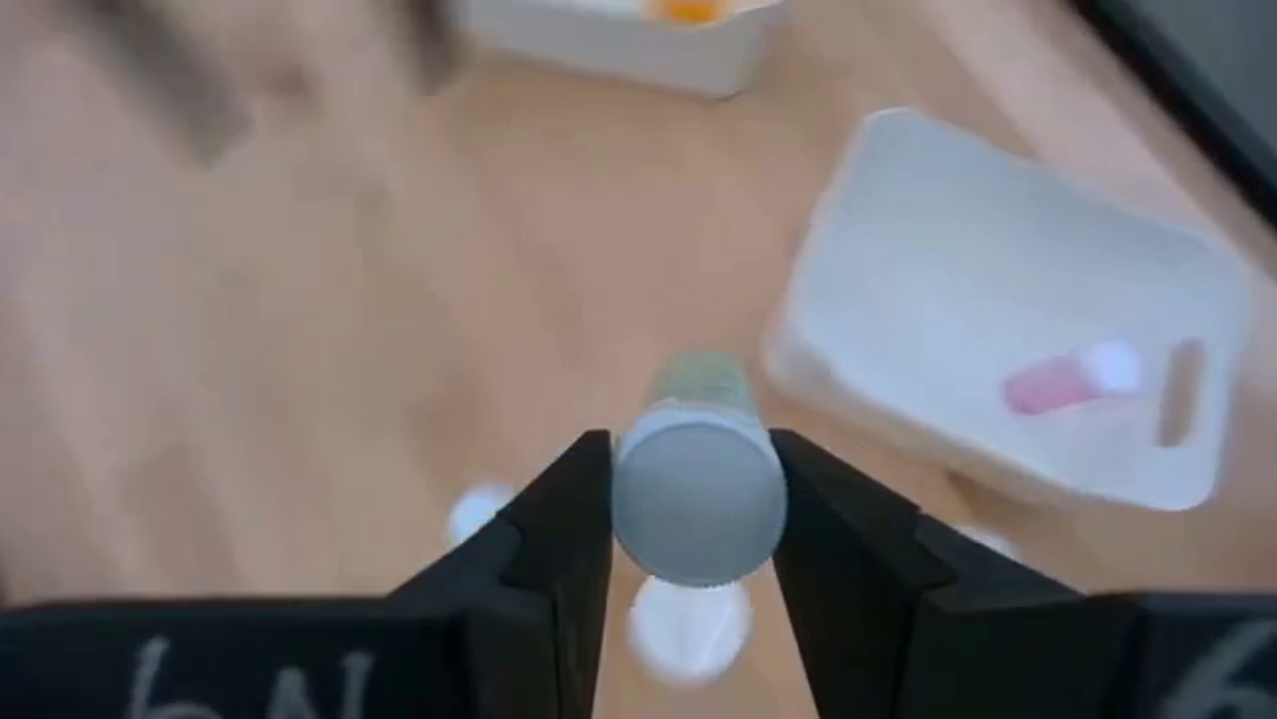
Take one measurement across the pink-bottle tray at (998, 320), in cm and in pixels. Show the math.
Actual span ≈ 20.0 cm
Opposite edges: (808, 234), (1228, 418)
Apparent span = √((1228 − 808)² + (418 − 234)²) = 459 px
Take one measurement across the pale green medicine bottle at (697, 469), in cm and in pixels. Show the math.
Actual span ≈ 2.5 cm
Opposite edges: (613, 469), (781, 469)
Apparent span = 781 − 613 = 168 px
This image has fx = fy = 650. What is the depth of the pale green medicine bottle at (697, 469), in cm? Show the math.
Distance from the camera = focal length × actual span / apparent span = 650 × 2.5 / 168 = 9.7 cm
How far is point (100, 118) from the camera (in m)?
0.373
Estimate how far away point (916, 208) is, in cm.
36.3
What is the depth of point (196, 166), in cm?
36.8
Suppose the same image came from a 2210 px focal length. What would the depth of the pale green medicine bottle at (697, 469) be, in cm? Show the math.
Distance from the camera = focal length × actual span / apparent span = 2210 × 2.5 / 168 = 32.9 cm
